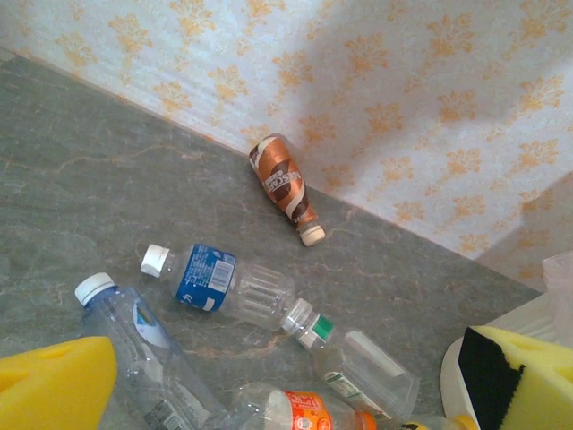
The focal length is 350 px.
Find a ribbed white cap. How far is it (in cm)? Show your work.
Pixel: (154, 259)
Edge pixels: (148, 273), (159, 247)
Size in the image = √((159 − 148)² + (273 − 247)²) = 28 px
Real size ≈ 2.9 cm
Distance from the camera = focal length × real size ÷ size in the image = 350 × 2.9 ÷ 28 = 36.2 cm
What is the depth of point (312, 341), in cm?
38.5
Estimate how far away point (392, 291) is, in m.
0.530
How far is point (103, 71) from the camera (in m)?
0.510
